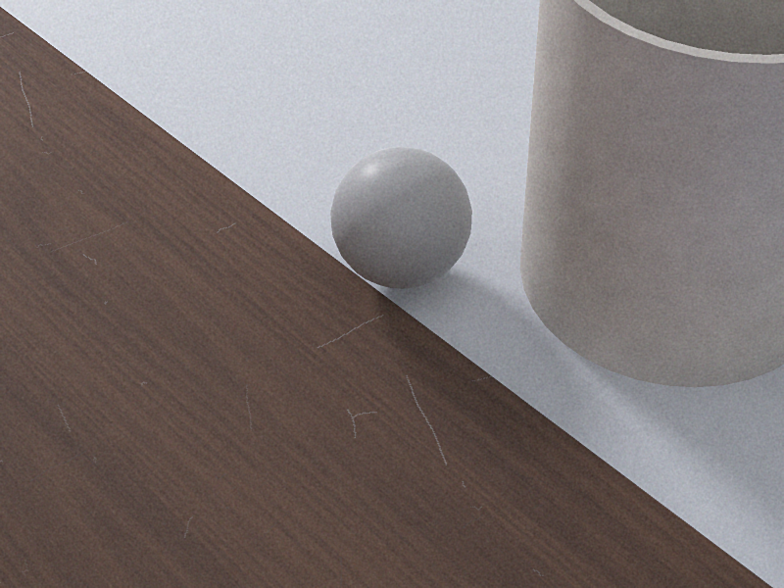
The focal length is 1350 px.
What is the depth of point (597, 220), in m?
0.334
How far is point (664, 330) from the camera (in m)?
0.348
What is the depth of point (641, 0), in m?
0.373
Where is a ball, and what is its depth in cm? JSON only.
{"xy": [401, 218], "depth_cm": 35.9}
